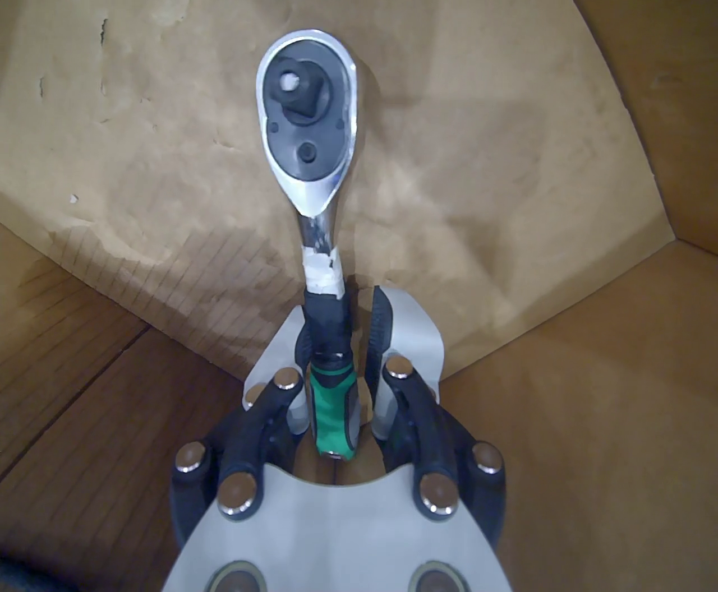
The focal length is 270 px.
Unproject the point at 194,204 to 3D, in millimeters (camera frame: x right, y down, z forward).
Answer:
(-65, -36, 111)

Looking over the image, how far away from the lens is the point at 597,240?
106 millimetres

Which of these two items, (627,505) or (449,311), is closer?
(627,505)

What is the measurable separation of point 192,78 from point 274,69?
40 millimetres

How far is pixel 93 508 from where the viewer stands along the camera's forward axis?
98 millimetres

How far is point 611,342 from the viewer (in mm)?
103

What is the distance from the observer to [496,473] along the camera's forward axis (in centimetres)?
6.3

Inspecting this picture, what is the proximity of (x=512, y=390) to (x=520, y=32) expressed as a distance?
0.14 meters

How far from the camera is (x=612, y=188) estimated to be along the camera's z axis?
3.73 inches

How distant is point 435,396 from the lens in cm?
8.5

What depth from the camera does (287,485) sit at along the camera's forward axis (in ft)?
0.19

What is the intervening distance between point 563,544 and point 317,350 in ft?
0.35

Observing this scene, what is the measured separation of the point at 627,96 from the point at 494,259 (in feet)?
0.23

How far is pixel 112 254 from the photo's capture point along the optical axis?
126 millimetres

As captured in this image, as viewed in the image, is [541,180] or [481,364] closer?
[541,180]

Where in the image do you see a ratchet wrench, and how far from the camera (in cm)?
[306,121], 7.7 cm

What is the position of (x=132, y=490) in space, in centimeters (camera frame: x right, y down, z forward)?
(-9.4, 8.6, 11.1)
